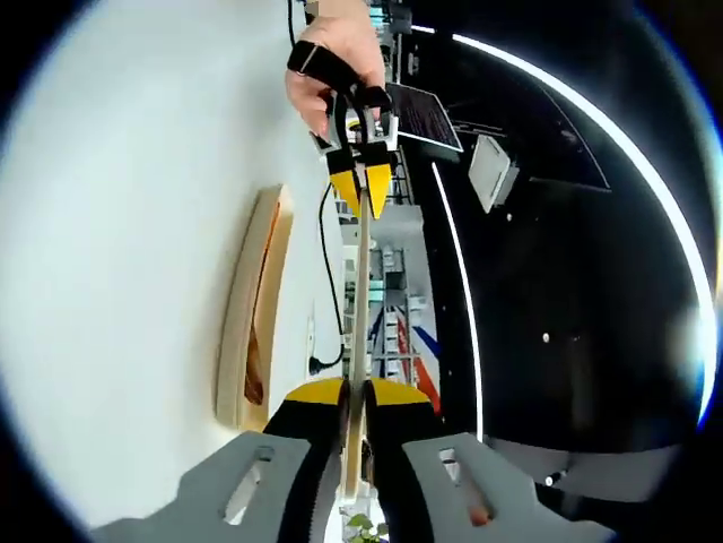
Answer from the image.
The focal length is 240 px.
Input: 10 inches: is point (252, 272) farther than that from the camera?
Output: No.
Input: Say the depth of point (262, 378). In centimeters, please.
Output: Approximately 17.9 centimeters.
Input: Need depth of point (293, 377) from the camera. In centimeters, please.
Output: Approximately 31.6 centimeters.
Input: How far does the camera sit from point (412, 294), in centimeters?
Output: Approximately 529.9 centimeters.
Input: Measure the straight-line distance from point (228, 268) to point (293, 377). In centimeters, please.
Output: Approximately 21.6 centimeters.
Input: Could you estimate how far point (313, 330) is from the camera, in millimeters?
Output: Approximately 454 millimeters.
